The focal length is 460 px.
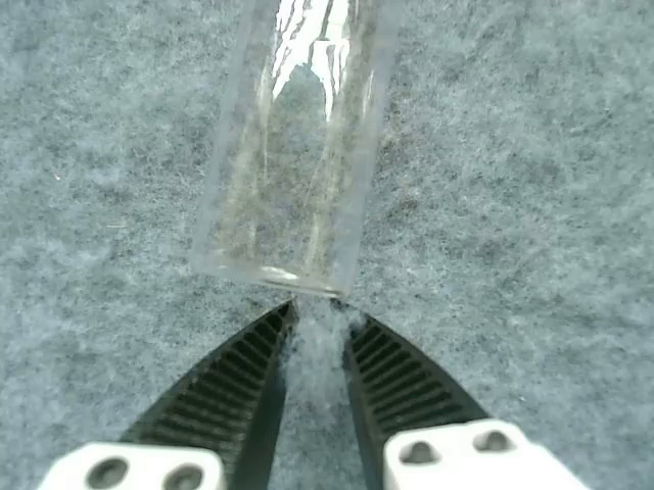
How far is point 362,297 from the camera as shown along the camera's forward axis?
13.2 cm

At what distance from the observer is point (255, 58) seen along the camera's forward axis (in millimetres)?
142

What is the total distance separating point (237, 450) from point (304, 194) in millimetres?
75

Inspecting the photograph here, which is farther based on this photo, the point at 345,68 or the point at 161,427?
the point at 345,68

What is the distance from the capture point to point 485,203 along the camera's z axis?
0.438 feet

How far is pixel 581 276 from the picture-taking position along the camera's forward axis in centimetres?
13.0

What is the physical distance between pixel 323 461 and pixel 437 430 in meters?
0.061

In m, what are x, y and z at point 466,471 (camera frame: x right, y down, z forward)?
(0.021, 0.034, 0.070)

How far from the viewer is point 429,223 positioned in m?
0.134

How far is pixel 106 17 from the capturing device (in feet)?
0.480

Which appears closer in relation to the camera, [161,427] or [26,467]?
[161,427]

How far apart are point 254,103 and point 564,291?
0.345 ft

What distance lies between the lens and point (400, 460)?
0.240 ft

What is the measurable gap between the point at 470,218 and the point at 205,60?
3.68 inches

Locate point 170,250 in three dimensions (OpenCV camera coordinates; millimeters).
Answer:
(-47, 2, 138)

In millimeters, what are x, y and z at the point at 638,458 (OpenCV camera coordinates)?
(84, 59, 124)

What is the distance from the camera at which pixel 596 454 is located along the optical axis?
0.125m

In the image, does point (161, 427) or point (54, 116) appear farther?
point (54, 116)

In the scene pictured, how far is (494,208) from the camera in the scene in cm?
13.3

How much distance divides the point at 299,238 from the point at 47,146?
0.279ft

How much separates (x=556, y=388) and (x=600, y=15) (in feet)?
0.360
